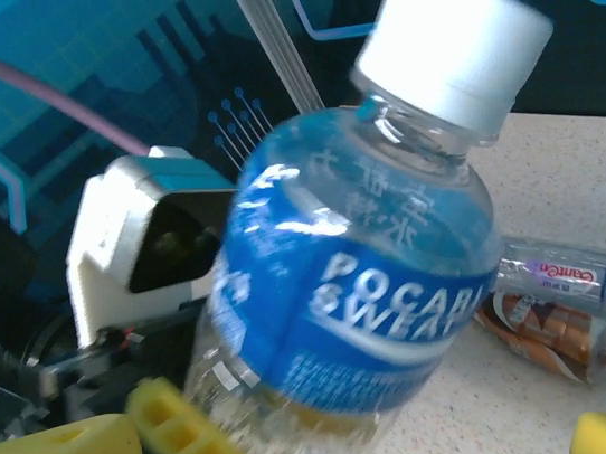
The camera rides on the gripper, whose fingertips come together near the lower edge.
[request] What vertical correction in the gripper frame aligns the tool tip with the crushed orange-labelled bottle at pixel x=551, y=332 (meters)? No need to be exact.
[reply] 0.13 down
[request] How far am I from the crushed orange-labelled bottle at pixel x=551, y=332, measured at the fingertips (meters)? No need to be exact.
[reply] 0.32
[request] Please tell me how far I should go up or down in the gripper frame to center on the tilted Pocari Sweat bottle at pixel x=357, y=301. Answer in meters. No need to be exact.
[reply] 0.03 up
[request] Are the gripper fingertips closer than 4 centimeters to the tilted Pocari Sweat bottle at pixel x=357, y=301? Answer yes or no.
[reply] yes
